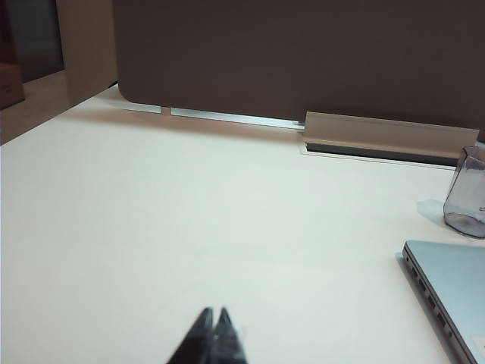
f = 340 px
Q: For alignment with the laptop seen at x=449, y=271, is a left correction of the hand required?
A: no
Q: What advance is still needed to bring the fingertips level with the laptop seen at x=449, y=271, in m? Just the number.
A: 0.200
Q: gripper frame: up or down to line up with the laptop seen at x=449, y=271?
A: down
